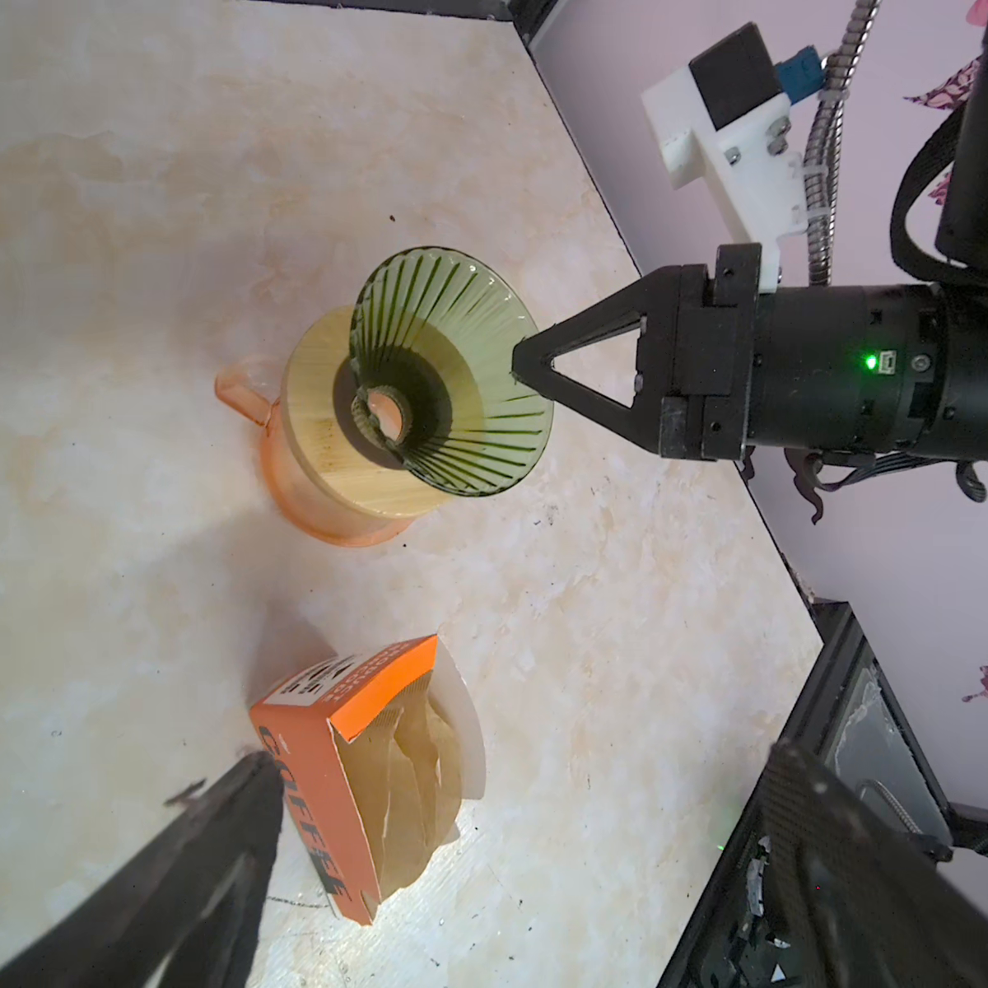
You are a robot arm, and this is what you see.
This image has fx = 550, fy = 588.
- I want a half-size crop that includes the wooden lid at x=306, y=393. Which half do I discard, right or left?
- right
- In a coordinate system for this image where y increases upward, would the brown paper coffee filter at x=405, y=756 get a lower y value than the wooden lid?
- yes
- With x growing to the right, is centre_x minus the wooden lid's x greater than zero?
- yes
